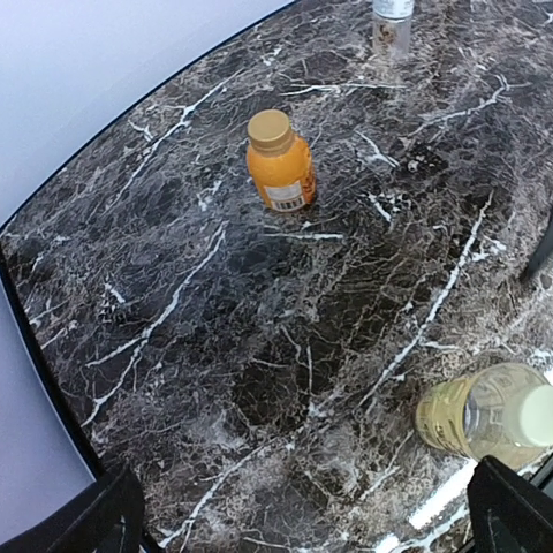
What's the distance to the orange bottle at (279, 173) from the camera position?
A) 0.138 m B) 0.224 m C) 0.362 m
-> C) 0.362 m
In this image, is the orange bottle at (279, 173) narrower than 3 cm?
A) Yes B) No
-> B) No
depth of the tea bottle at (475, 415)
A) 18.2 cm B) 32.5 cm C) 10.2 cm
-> A) 18.2 cm
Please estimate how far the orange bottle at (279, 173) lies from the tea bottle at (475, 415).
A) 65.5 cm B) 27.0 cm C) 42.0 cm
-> B) 27.0 cm
